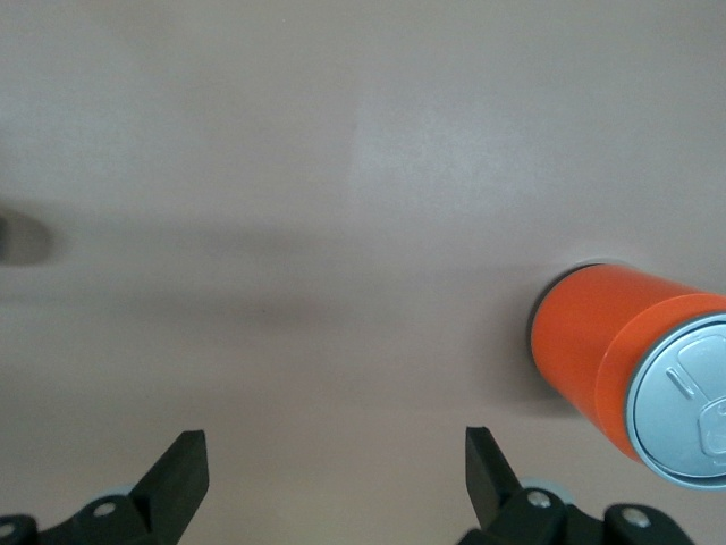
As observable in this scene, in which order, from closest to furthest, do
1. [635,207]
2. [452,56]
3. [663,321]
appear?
1. [663,321]
2. [452,56]
3. [635,207]

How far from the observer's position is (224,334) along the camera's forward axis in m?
0.57

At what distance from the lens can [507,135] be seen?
52.4 centimetres

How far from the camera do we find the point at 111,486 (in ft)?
2.00

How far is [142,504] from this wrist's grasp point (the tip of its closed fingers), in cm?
6.9

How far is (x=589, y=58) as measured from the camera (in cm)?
50.7

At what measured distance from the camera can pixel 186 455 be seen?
0.13 m

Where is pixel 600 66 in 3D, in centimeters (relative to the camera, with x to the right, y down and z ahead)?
(27.5, -24.3, 50.9)

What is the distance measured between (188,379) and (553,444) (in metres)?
0.51

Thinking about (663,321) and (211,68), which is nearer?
(663,321)

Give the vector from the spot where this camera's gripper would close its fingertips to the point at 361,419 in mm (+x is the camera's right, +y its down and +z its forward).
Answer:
(5, 137, 432)

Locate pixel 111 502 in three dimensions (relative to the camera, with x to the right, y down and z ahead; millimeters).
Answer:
(-62, 56, 106)

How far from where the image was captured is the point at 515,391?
58.9 centimetres

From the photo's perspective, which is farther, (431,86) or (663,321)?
(431,86)

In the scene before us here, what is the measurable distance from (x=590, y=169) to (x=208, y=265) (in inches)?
19.18

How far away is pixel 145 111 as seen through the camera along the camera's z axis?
0.51 m

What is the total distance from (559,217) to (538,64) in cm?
18.2

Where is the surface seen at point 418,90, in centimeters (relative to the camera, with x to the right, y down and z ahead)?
(6.1, -21.6, 51.3)

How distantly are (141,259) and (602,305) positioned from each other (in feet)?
1.76

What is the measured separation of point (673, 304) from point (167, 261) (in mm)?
551

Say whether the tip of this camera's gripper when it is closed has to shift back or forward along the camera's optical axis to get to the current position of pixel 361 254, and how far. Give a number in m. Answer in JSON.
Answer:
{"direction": "forward", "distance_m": 0.387}

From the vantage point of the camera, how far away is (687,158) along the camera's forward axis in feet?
1.74

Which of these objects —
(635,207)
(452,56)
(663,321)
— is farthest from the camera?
(635,207)

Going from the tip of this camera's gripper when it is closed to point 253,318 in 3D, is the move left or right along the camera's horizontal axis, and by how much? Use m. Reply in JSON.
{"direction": "left", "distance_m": 0.134}

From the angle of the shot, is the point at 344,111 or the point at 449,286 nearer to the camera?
the point at 344,111

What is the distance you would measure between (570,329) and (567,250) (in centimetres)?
12.3

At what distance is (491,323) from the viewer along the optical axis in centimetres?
57.0
